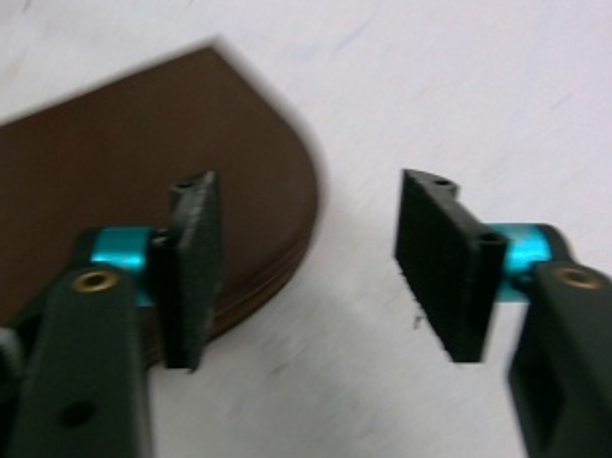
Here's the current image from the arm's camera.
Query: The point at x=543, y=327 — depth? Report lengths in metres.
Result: 0.070 metres.
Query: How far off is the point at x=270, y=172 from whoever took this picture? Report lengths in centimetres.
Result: 14.3 centimetres.
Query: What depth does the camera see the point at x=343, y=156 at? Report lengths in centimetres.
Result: 16.0 centimetres.
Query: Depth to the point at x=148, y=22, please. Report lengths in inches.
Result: 7.1 inches.
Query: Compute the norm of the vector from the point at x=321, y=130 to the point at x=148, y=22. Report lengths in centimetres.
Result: 9.0 centimetres.
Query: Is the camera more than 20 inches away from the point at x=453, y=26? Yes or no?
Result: No.
